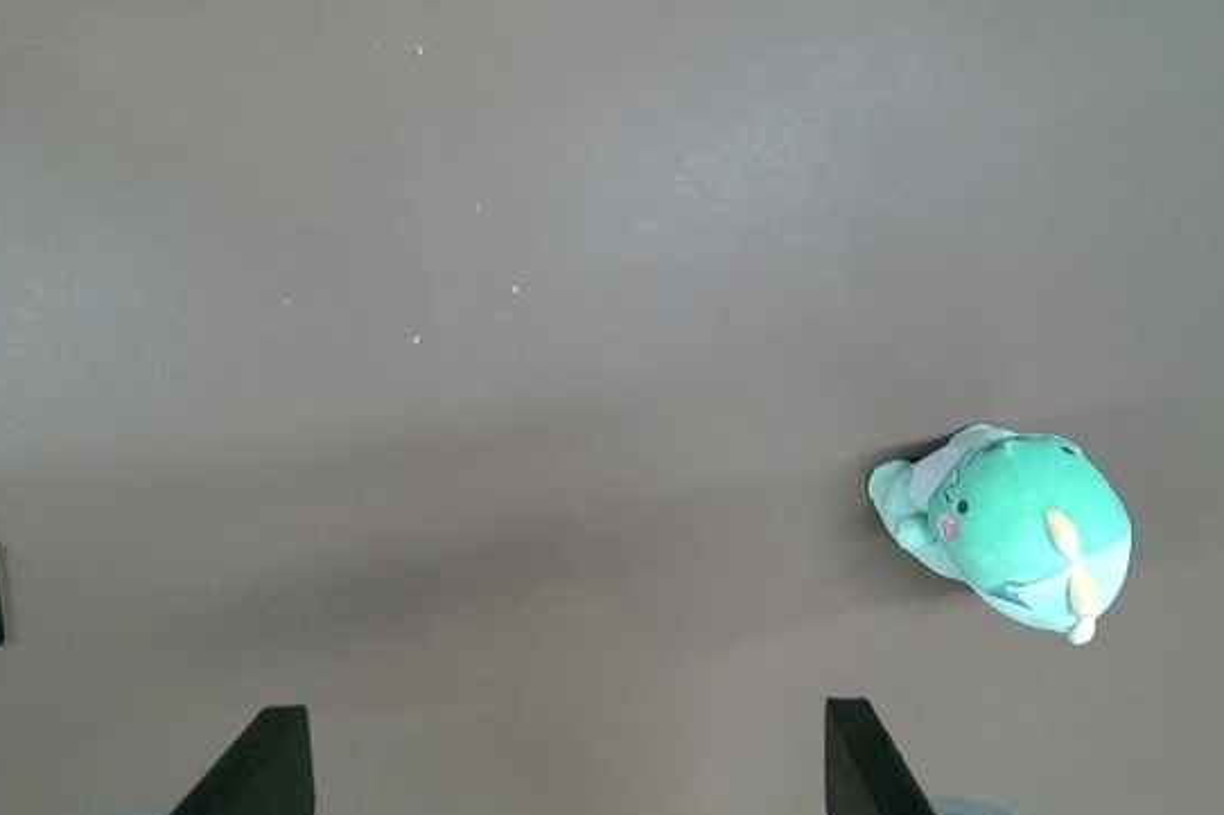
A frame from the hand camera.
Question: Teleop here, how wide is the green plush toy so I can set the jaws?
Answer: 98 mm

Question: How much length does the green plush toy have?
Answer: 143 mm

